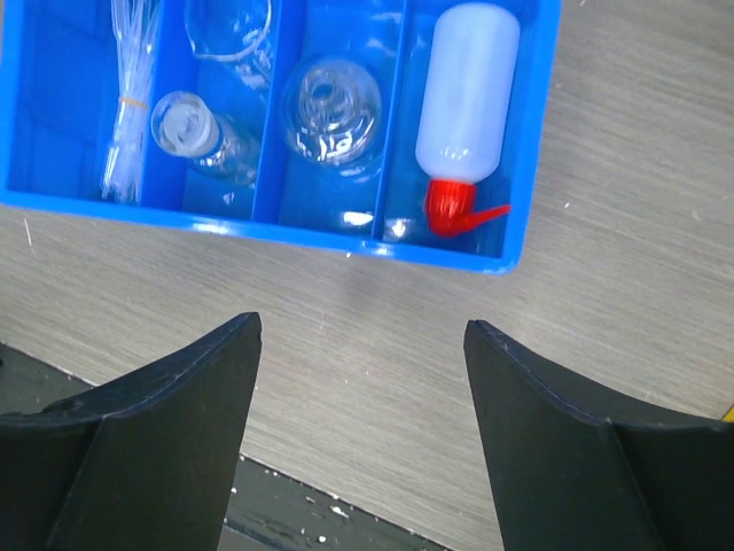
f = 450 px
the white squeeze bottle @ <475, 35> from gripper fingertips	233 mm
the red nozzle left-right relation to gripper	right
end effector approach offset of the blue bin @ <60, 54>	247 mm
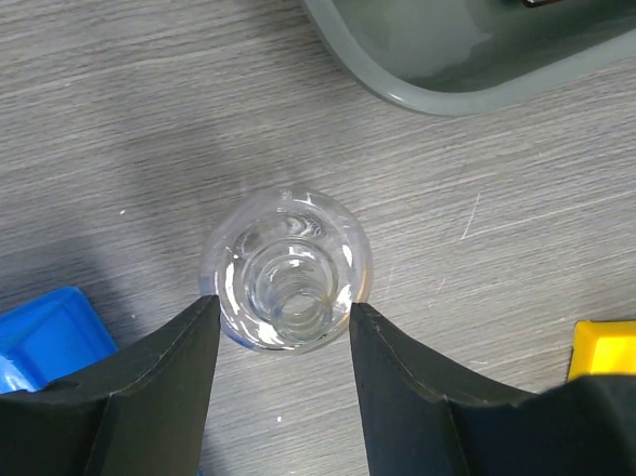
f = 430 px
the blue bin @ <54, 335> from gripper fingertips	108 mm
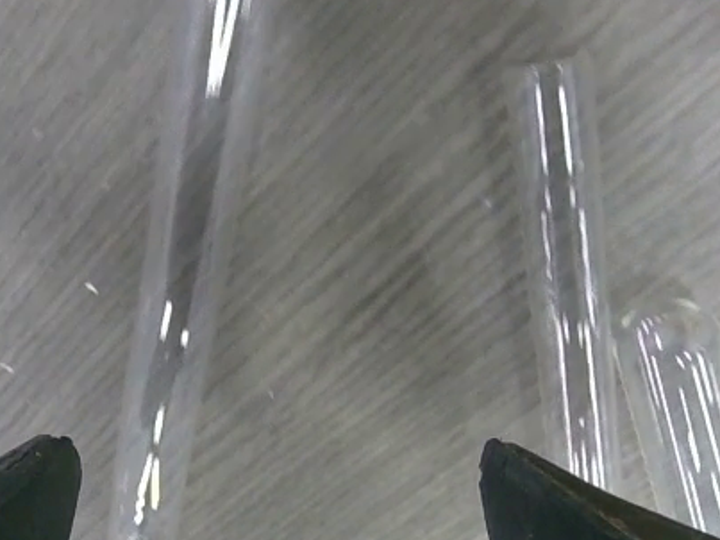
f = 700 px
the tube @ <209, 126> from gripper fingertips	70 mm
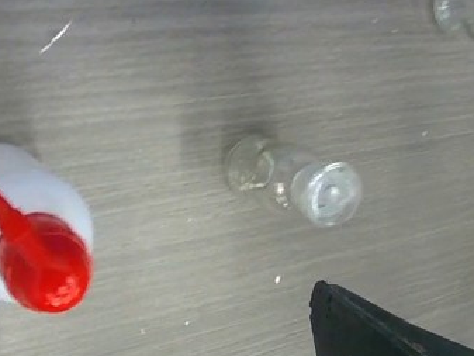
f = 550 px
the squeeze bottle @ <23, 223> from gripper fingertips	62 mm
